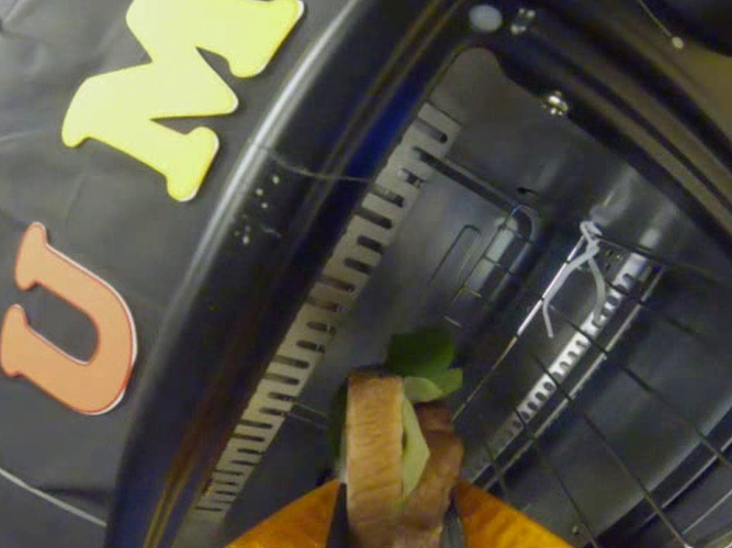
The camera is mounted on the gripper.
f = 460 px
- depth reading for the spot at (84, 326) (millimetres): 594
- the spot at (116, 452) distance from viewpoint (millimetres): 612
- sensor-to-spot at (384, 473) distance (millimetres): 111
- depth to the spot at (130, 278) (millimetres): 577
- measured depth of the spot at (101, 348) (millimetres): 595
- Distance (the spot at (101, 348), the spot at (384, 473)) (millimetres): 631
